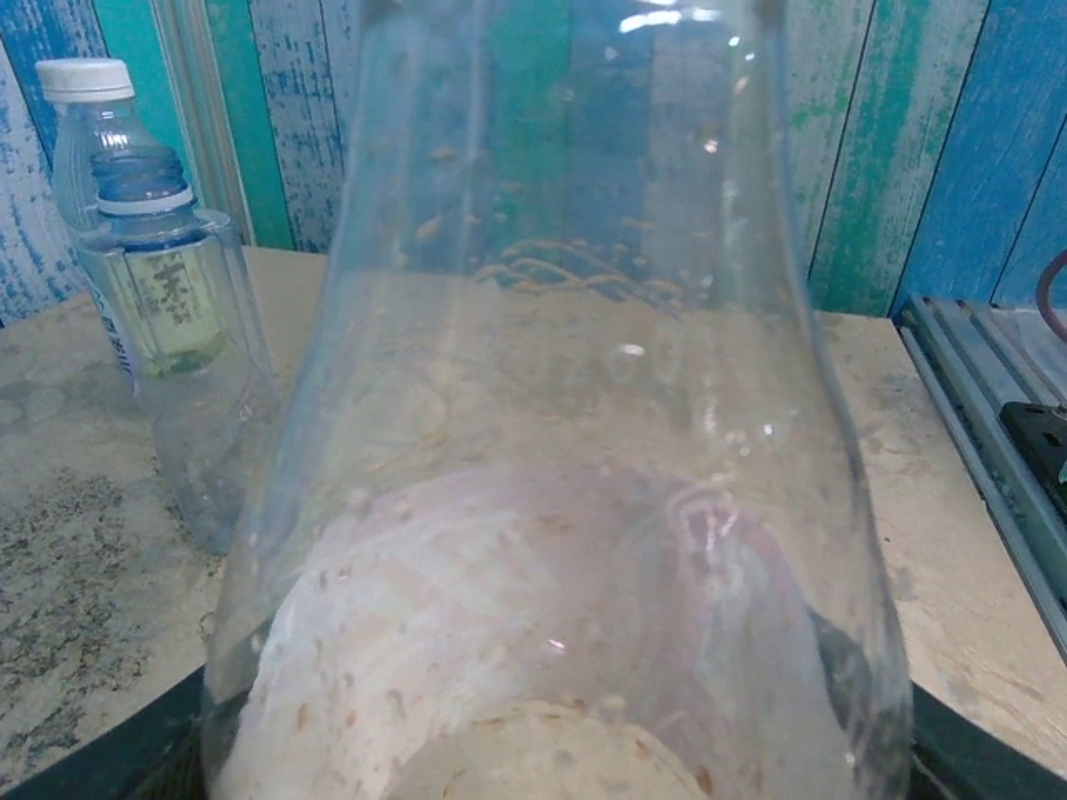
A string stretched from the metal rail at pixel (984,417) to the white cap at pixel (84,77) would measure 56.0 cm.
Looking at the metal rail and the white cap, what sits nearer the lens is the white cap.
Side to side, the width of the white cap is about 2.0 cm.
